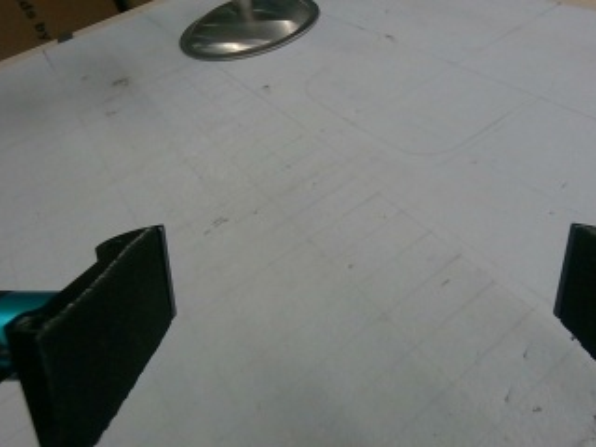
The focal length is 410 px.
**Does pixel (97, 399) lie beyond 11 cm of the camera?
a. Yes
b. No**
b

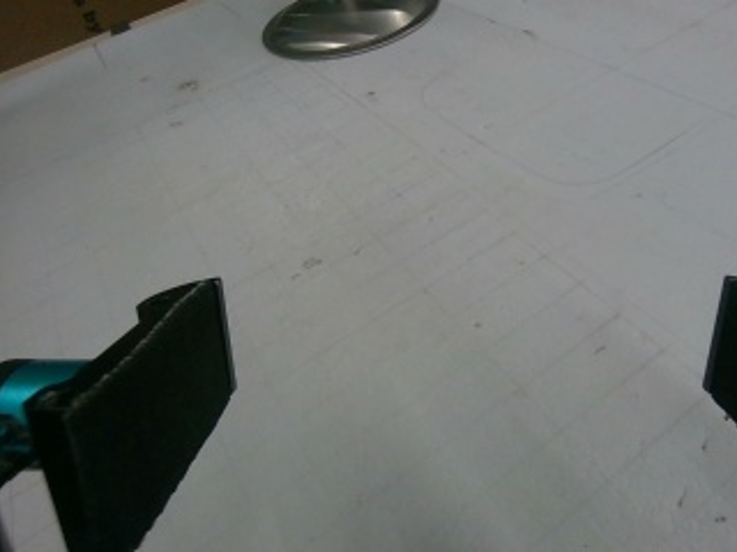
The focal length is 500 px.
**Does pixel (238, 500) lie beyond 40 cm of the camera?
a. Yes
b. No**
b

